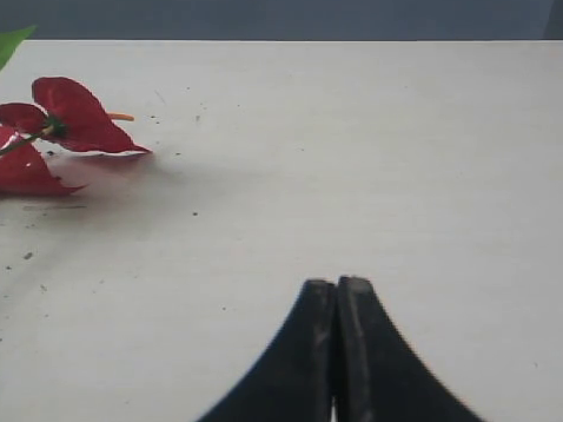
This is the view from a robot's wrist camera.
The straight-line distance between the gripper tips and the red flower located at <75, 124> is 35.8 cm.
